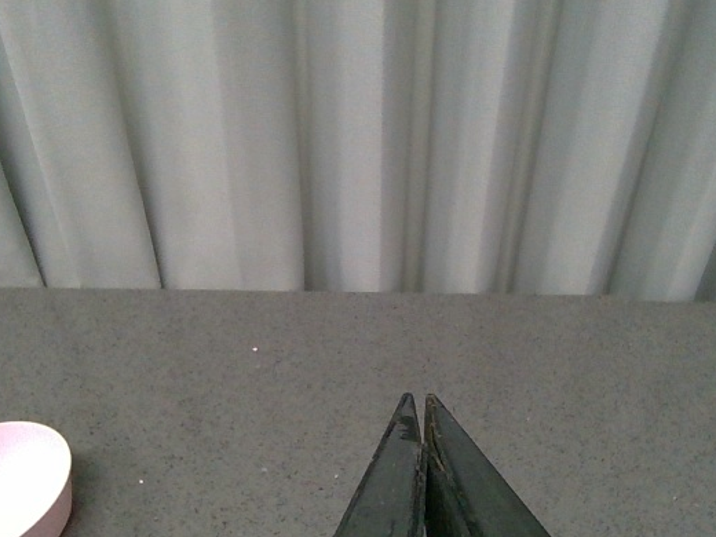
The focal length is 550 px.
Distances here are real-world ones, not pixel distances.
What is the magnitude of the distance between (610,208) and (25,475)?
0.624m

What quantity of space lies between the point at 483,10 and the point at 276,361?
1.300 ft

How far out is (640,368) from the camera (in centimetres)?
55.0

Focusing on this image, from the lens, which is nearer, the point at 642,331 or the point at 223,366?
the point at 223,366

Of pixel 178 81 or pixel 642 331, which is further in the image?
pixel 642 331

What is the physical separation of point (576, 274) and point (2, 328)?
26.40 inches

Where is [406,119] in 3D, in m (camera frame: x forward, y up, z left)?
(0.592, 0.160, -0.052)

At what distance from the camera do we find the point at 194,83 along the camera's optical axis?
1.794ft

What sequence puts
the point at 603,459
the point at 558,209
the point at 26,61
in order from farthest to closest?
the point at 558,209
the point at 26,61
the point at 603,459

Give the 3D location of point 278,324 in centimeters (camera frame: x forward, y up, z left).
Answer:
(61.0, -6.2, 8.8)

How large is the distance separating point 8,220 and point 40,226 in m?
0.032

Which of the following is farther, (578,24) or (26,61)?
(578,24)

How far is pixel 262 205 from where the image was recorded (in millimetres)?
615

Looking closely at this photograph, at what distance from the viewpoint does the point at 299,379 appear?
0.530 m

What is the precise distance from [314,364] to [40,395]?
0.852 feet

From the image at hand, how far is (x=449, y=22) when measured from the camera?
0.555 m

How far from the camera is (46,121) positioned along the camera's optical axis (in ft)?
1.783

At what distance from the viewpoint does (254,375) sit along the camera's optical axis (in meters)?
0.536

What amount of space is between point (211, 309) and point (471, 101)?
0.367m

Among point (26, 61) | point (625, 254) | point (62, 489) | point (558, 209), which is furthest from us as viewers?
point (625, 254)

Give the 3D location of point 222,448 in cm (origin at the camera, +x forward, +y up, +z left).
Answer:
(45.5, -15.1, 11.4)

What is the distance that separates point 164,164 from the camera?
0.602 m

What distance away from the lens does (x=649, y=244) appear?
0.677 m
